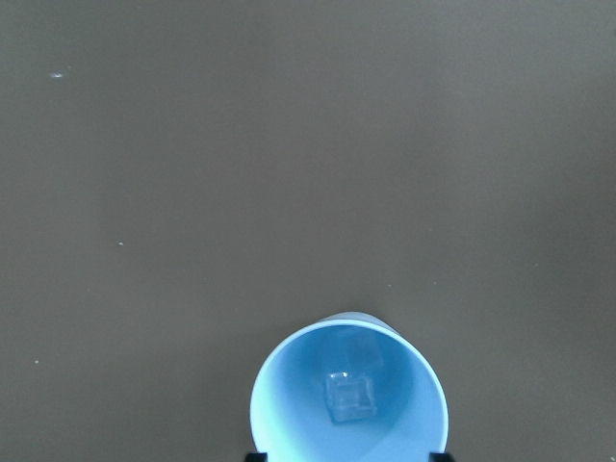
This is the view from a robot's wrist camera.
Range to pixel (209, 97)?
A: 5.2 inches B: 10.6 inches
B

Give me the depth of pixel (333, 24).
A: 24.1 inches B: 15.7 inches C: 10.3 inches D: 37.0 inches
C

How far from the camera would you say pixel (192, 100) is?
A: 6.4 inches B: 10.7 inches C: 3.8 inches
B

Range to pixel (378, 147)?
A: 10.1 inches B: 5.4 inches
A

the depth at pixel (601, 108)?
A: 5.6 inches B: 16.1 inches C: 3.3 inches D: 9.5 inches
D

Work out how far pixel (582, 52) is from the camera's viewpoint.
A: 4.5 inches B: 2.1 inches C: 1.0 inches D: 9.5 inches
D

